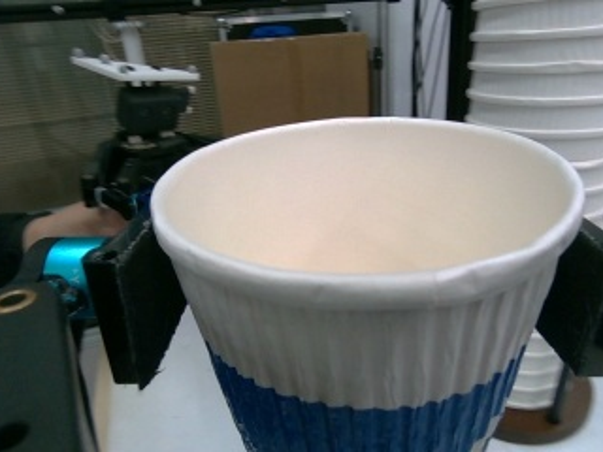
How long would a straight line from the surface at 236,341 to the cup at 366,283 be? About 2.4 centimeters
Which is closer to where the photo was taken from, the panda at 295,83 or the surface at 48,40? Not visible
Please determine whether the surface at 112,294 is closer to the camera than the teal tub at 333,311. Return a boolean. Teal tub not visible
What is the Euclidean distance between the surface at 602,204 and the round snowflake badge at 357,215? Not in this picture
